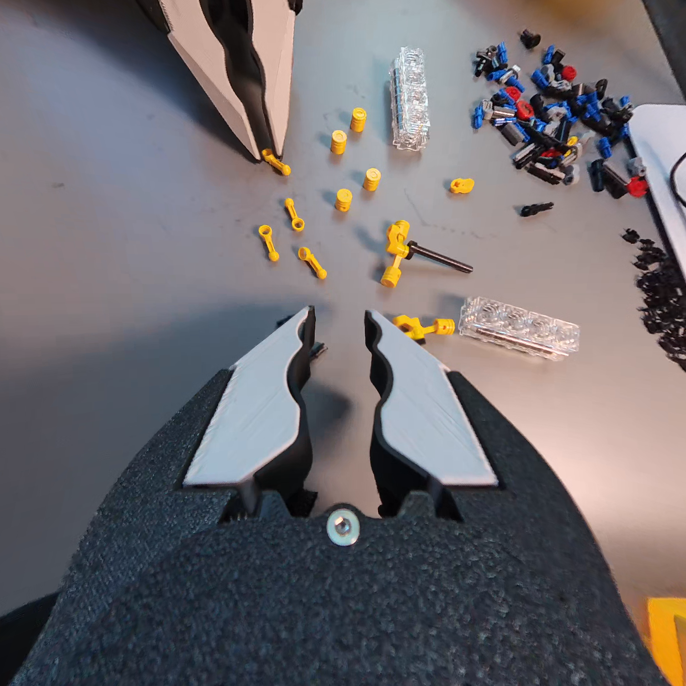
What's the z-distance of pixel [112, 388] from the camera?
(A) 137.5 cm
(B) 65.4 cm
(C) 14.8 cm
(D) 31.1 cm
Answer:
C
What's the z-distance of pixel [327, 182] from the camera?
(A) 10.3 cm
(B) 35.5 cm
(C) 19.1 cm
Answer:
C
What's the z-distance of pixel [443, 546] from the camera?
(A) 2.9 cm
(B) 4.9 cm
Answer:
B
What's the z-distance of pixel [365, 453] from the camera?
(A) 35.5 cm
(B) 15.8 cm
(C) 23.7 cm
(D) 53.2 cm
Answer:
B
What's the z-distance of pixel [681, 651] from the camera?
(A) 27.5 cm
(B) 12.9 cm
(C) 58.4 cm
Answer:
B
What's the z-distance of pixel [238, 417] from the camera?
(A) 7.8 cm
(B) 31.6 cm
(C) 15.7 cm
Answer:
A
